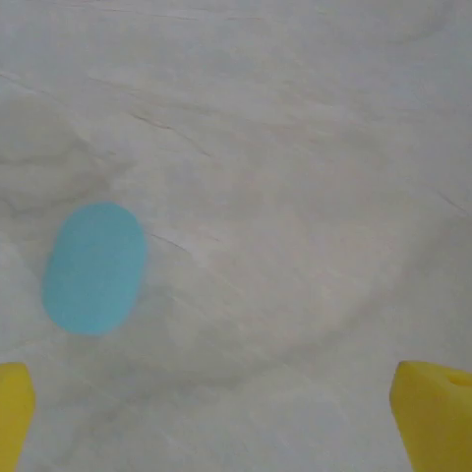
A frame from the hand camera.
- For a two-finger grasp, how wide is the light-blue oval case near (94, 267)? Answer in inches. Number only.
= 1.6
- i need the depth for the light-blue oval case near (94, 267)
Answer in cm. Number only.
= 16.6
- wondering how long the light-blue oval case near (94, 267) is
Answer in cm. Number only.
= 5.8
